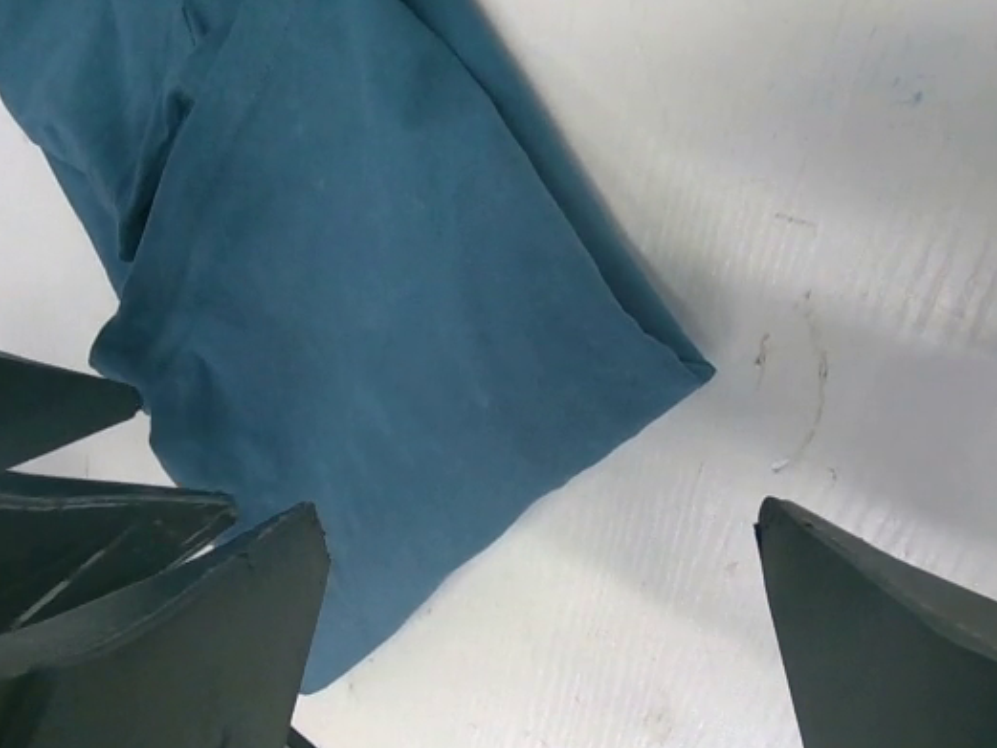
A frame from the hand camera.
- sideways move to the blue cloth at (368, 326): left by 6.4 centimeters
